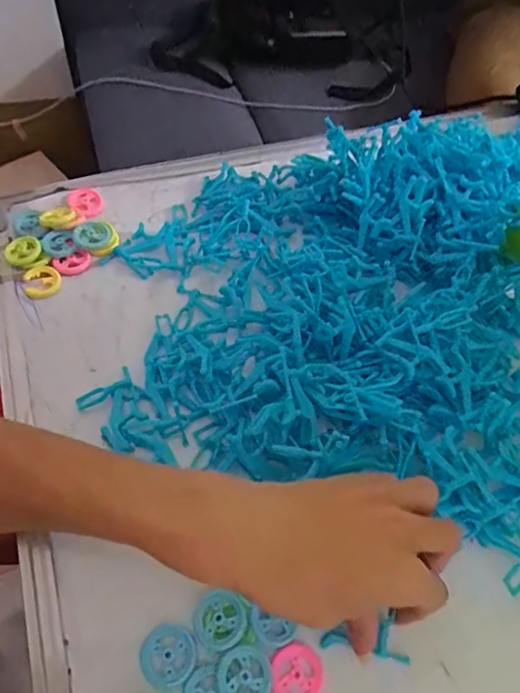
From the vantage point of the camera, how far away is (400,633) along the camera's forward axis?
28.5cm

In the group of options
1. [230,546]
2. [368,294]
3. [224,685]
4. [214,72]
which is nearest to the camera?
[230,546]

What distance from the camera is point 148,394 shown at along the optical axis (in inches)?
13.83

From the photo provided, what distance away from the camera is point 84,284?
0.402m

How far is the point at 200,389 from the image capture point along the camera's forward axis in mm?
347

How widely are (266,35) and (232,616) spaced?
101.1cm

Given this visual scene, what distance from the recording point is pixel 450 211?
40.4cm

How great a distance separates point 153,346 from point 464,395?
224 mm

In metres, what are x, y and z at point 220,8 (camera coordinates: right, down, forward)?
(-0.076, -0.649, 0.936)

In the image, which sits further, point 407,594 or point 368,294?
point 368,294

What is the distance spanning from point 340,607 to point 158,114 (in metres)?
0.930

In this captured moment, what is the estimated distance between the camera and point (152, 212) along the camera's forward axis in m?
0.446

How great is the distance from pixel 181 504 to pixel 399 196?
0.993 feet

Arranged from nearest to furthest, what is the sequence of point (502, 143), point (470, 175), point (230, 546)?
point (230, 546)
point (470, 175)
point (502, 143)

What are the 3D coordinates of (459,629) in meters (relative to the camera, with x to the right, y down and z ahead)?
(0.118, 0.168, 0.290)

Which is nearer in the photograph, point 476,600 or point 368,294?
point 476,600

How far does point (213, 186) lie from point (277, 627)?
36.1cm

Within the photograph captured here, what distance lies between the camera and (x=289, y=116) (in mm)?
882

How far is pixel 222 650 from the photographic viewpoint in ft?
0.873

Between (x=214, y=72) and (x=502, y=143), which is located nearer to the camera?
(x=502, y=143)

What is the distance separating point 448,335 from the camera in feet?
1.132

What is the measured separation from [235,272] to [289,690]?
0.288m

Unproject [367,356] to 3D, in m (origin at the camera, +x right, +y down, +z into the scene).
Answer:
(0.078, 0.007, 0.352)
